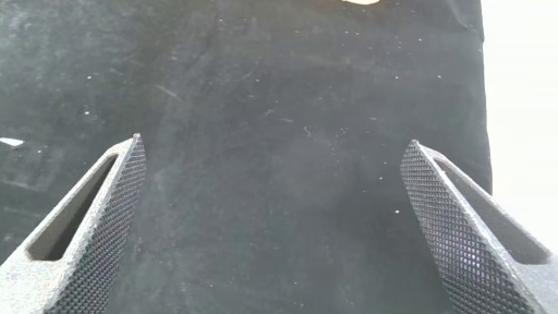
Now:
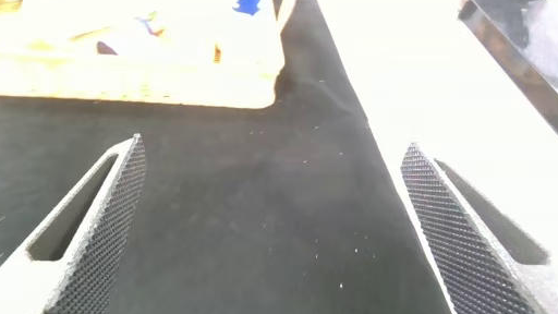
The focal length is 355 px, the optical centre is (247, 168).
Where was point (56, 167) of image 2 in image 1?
[142, 32]
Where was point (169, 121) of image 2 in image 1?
[261, 2]
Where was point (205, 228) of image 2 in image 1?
[277, 127]
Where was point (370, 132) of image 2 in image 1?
[481, 58]
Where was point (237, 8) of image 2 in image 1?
out of view
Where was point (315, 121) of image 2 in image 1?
[422, 32]
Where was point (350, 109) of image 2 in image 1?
[467, 25]
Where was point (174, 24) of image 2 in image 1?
out of view
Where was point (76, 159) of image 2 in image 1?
[162, 28]
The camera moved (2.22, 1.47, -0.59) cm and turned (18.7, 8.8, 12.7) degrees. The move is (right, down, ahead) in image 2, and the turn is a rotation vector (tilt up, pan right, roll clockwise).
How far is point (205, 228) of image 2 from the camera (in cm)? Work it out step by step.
In image 1: (277, 127)
Lens distortion: small
With the camera's turn undone = (277, 127) rotated by (-18.7, -8.8, -12.7) degrees = (226, 244)
Disparity in x = 226 - 205 = 21 px
Pixels from centre = 226 - 247 = -21 px
Depth = (focal length * move right - pixels from centre * move ahead) / disparity = (355 * 2.22 - (-21) * (-0.59)) / 21 = (788.1 - 12.39) / 21 = 775.71 / 21 = 36.9 cm
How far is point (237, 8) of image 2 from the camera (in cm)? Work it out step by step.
In image 1: out of view, so can't triangulate
Depth ~ 44.2 cm
